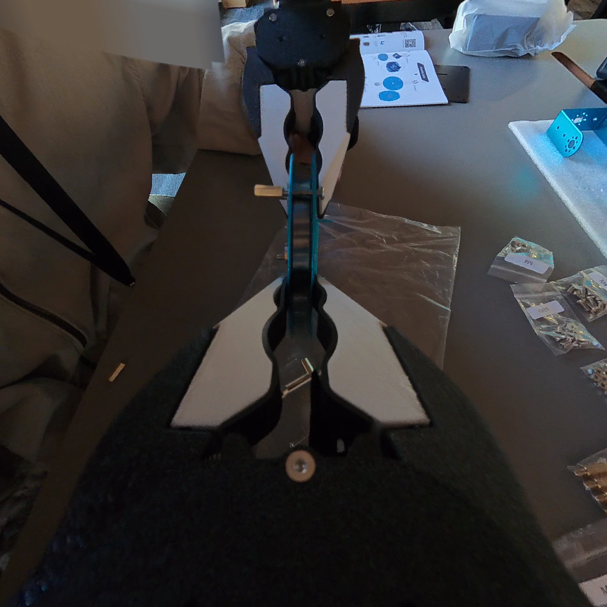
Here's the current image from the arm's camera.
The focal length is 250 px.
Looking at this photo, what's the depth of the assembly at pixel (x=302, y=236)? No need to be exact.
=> Depth: 0.12 m.
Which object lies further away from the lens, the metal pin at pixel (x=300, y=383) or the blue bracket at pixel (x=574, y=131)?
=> The blue bracket is deeper.
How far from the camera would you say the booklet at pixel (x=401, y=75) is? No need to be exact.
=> Looks like 0.44 m.
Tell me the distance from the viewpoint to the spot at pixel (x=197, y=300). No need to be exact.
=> Around 0.24 m.
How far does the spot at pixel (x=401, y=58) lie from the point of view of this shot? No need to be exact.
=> Roughly 0.46 m from the viewpoint.
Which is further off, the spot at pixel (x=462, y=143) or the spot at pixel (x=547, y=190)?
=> The spot at pixel (x=462, y=143) is further.
